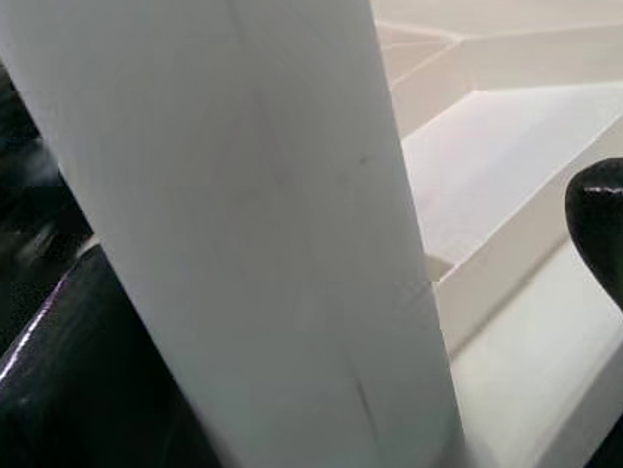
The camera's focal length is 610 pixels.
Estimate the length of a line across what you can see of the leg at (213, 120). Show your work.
True span ≈ 3.5 cm
Edge pixels: (75, 195), (376, 34)
Span in the image = sqrt((376 - 75)^2 + (195 - 34)^2) = 341 px
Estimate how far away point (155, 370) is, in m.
0.068
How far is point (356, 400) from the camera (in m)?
0.070
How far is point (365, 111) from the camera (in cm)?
6.3
